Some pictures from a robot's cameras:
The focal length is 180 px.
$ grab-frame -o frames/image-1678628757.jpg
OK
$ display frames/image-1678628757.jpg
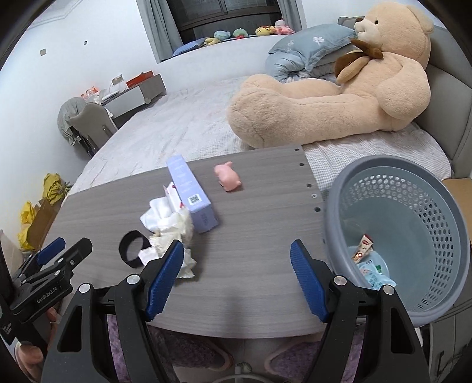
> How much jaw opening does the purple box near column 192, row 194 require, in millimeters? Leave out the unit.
32
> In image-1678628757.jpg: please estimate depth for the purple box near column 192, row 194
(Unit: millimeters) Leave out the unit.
231
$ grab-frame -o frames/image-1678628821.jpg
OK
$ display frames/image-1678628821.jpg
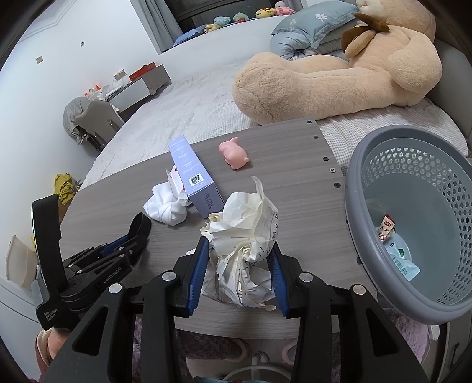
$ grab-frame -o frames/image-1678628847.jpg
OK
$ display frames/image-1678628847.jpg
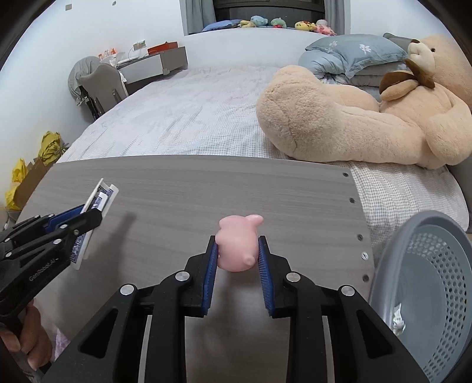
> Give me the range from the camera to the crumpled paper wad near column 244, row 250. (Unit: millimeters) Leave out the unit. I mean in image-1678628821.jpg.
101
